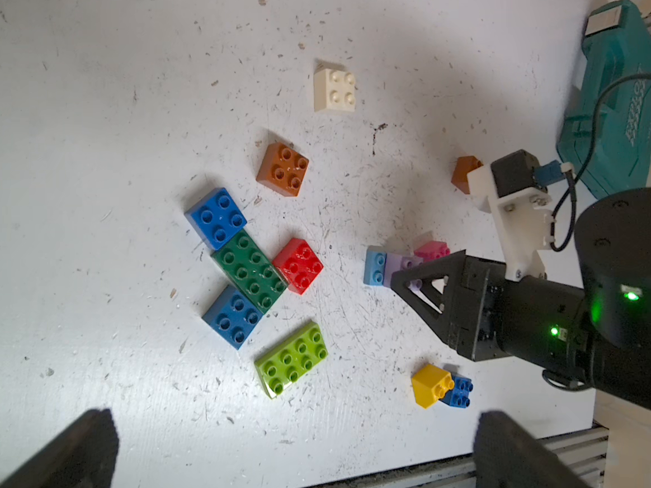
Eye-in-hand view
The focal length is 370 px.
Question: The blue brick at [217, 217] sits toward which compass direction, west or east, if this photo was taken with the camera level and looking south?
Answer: east

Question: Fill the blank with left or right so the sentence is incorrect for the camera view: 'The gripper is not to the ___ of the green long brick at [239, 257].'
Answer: right

